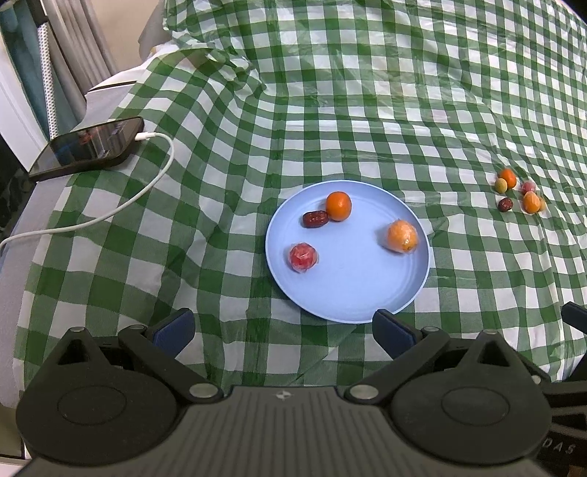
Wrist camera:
Query: True or false: from the camera, it is false that the wrapped orange fruit at (402, 236) is left of the wrapped red fruit at (303, 257)?
Result: true
Query: Quick one: tapping the black phone at (87, 148) to move it farther from the wrapped orange fruit at (402, 236). left or right side, as seen in the image?
Result: right
Query: Suppose the black phone at (87, 148) was accidentally set down in the wrapped red fruit at (303, 257)'s spot. To return it, should it go left or right in this view?
Result: left
Query: Using the usual image convention with the origin at the top-left corner, which has a smaller row index: the wrapped orange fruit at (402, 236) or the black phone at (87, 148)?
Result: the black phone
